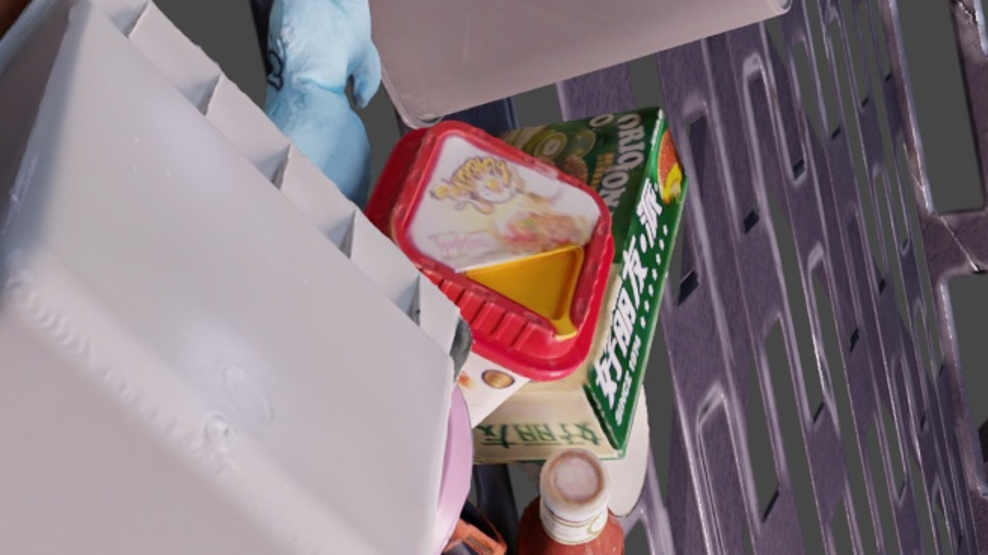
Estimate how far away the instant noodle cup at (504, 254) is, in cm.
66.5
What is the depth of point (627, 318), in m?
0.776
